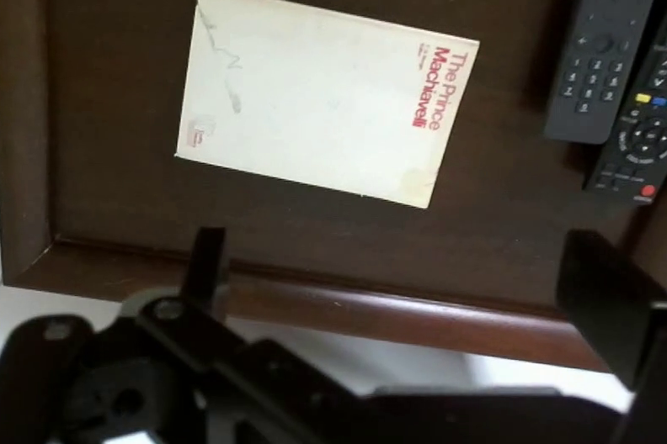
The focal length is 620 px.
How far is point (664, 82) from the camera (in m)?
0.391
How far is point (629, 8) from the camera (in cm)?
37.6
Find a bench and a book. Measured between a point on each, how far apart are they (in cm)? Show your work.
Bench: pixel (110, 81), depth: about 43.6 cm
Book: pixel (327, 96), depth: about 43.2 cm
Offset across the image: about 15.3 cm
Depth offset = 43.6 - 43.2 = 0.4 cm
Total distance = sqrt(offset across the image^2 + depth offset^2) = sqrt(15.3^2 + 0.4^2) = 15.3 cm
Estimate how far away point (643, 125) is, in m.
0.404
